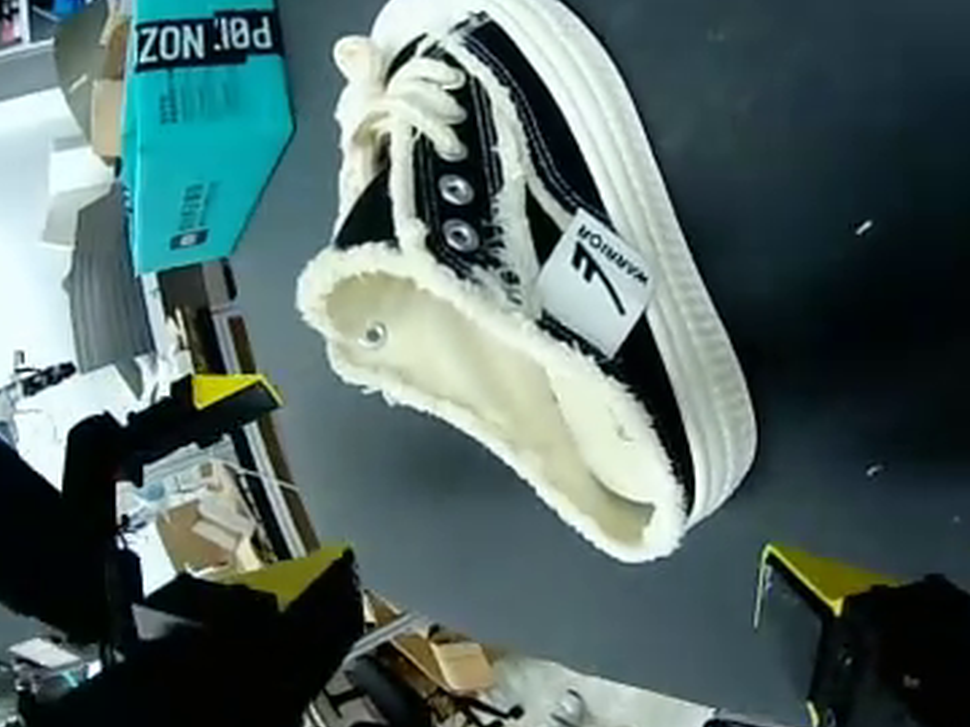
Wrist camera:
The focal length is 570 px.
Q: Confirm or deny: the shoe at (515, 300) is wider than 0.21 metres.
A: no
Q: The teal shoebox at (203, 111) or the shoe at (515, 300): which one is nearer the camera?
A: the shoe
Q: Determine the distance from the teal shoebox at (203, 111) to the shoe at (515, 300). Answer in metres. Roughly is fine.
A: approx. 0.40 metres
